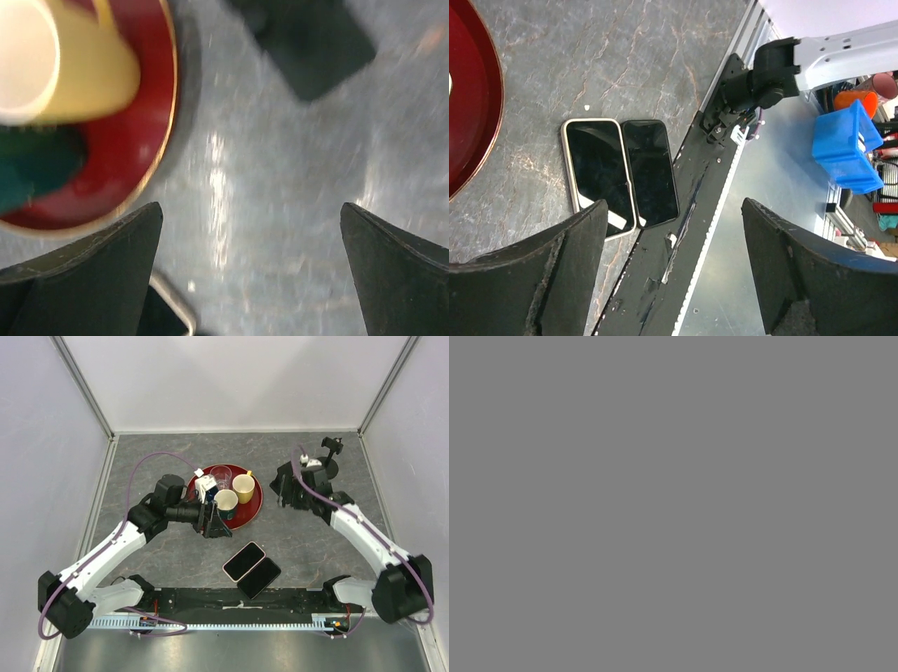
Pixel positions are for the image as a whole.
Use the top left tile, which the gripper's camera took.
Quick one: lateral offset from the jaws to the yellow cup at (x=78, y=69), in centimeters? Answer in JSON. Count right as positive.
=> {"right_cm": -10.7}
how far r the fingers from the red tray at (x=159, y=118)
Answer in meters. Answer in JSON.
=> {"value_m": 0.167}
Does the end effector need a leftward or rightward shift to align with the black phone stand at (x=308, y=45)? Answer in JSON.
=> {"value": "right"}
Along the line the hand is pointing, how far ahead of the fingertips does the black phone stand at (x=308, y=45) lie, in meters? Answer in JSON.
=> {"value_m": 0.151}
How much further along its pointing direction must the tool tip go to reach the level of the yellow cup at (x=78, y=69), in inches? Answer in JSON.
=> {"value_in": 3.7}
